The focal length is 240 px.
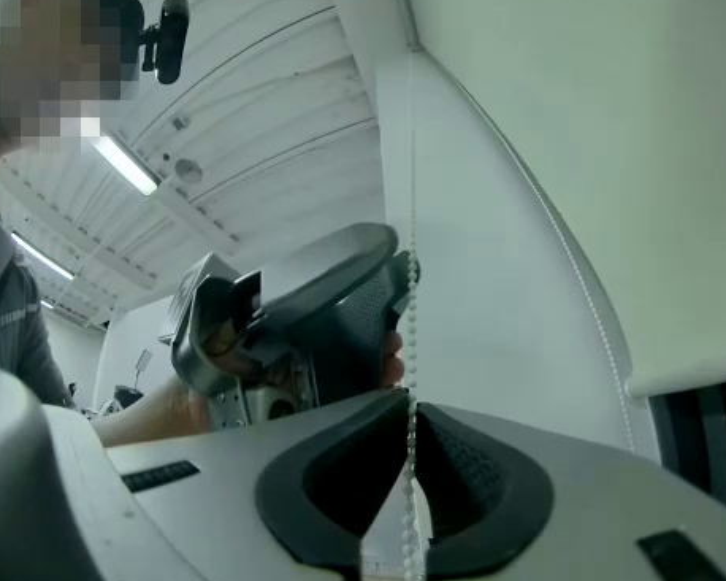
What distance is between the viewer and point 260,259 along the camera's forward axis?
225.6 centimetres

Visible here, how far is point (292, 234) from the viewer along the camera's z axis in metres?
2.167

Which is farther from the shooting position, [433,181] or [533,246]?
[433,181]

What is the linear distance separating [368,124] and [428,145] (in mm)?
1294

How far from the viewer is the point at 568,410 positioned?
149 mm

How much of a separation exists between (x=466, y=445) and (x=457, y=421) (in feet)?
0.045

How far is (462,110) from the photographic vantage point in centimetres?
39.1

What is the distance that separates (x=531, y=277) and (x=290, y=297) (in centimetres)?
23.2

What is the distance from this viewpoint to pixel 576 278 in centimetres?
18.7

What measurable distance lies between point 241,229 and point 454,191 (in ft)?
7.807

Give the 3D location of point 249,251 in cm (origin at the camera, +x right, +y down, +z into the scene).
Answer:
(-113.1, -37.2, 231.8)

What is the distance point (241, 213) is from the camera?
2.061 meters

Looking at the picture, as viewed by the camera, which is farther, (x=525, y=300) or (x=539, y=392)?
(x=525, y=300)

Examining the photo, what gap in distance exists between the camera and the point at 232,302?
147mm

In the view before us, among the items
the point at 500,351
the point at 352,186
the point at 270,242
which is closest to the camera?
the point at 500,351

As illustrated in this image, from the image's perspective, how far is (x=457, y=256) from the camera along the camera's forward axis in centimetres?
26.1

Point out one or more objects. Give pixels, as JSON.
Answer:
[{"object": "bead chain", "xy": [412, 329]}]

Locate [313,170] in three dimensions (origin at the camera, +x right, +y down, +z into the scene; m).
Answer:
(-0.398, -0.889, 1.695)
